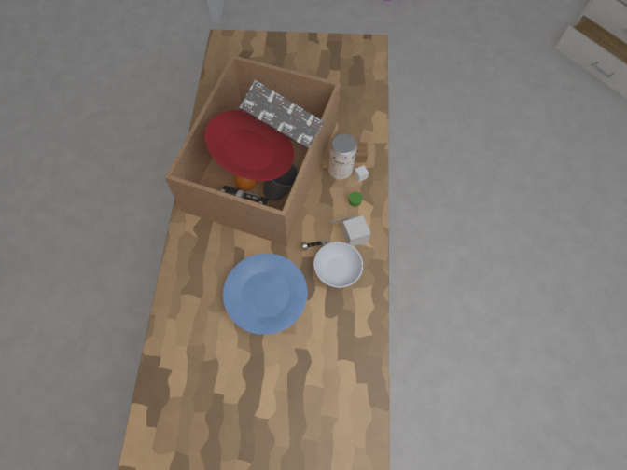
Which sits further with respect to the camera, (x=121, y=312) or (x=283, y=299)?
(x=121, y=312)

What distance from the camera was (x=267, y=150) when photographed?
115.8cm

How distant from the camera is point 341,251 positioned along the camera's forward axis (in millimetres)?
1171

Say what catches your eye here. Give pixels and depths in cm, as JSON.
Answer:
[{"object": "can", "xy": [341, 156], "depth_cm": 116.5}, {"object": "block", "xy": [355, 231], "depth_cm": 114.9}, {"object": "plate", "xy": [248, 146], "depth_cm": 114.0}, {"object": "bowl", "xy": [338, 264], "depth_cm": 116.4}]

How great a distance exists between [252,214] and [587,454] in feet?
4.848

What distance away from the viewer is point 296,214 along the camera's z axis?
1.169m

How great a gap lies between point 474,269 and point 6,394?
1900 mm

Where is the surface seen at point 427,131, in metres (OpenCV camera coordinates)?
(0.533, -0.484, 2.243)

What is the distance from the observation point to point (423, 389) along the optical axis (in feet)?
5.777

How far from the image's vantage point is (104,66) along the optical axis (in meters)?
2.379

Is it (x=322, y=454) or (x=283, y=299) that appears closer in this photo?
(x=322, y=454)

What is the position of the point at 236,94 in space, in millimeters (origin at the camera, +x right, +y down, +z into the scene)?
(-219, -400, 1316)

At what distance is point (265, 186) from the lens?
116.4 cm

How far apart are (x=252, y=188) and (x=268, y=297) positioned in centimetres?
29.5

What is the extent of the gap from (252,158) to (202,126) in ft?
0.530

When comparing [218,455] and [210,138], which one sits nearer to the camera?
[218,455]

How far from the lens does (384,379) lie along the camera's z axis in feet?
3.473

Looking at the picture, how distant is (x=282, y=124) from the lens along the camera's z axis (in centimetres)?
108.0
